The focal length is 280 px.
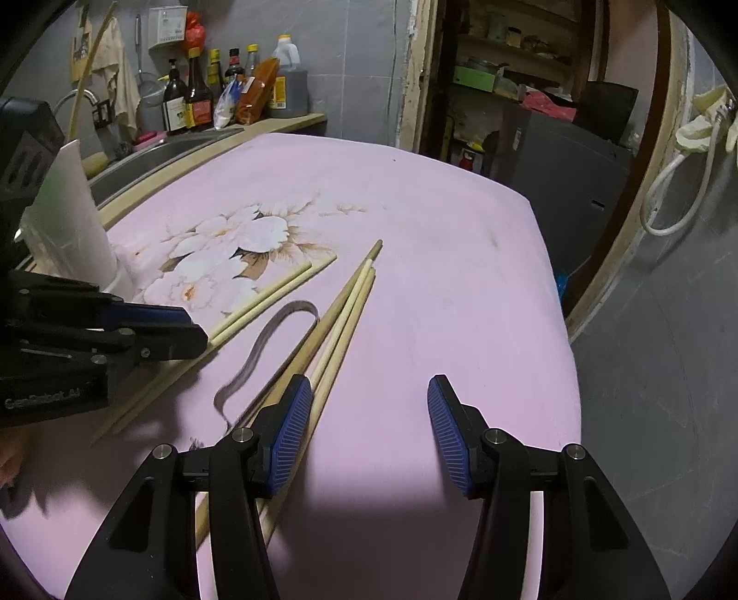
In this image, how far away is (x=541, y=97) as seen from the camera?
1.024 m

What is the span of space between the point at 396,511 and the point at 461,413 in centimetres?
4.9

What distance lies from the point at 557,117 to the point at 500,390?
1.631m

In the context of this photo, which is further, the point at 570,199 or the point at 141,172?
the point at 570,199

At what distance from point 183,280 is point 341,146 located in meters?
0.311

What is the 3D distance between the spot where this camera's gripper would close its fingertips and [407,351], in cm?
3.1

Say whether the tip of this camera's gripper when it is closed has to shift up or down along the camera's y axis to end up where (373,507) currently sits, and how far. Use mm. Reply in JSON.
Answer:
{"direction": "down", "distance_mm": 43}

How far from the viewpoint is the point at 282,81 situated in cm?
51.5

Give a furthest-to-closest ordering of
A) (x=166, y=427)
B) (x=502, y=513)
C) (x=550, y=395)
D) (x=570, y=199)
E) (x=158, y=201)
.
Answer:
(x=570, y=199) → (x=158, y=201) → (x=550, y=395) → (x=166, y=427) → (x=502, y=513)

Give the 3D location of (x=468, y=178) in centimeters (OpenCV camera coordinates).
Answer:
(13.7, -17.2, 33.3)

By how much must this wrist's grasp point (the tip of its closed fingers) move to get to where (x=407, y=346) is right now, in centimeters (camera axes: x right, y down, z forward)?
(2.1, -1.6, 2.0)

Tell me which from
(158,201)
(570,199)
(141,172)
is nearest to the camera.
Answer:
(158,201)

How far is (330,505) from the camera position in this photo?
0.093 metres

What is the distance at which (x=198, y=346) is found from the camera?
0.425 ft

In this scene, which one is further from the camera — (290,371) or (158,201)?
(158,201)

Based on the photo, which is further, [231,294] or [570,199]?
[570,199]

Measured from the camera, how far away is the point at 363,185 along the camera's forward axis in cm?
28.4

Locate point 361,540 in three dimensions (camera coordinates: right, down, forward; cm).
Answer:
(-0.2, 9.0, 8.3)

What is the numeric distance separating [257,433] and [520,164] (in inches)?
43.74

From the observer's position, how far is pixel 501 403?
126mm

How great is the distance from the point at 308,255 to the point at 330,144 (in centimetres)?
27.3

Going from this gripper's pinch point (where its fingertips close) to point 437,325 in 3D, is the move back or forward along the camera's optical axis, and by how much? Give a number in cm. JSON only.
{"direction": "forward", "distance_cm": 3.1}

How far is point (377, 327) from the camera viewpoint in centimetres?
15.8

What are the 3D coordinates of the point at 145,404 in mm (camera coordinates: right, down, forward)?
(-119, 52, 112)

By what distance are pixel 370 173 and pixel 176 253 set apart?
0.225m

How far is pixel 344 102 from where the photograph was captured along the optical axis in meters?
0.607

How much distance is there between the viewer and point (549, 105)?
100.1 centimetres
